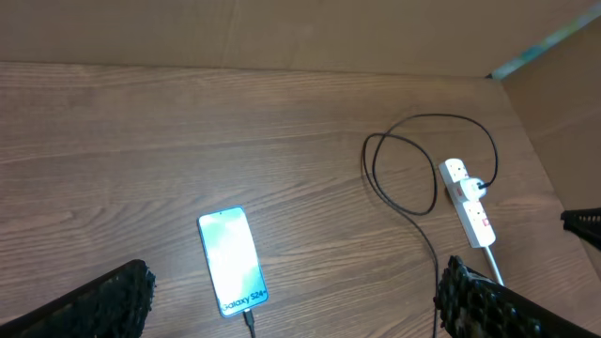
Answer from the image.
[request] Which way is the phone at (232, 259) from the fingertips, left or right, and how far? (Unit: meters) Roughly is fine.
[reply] left 0.11 meters
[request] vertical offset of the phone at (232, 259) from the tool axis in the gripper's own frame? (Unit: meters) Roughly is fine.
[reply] down 0.27 meters
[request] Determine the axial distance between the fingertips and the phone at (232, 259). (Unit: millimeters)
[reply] 298 millimeters
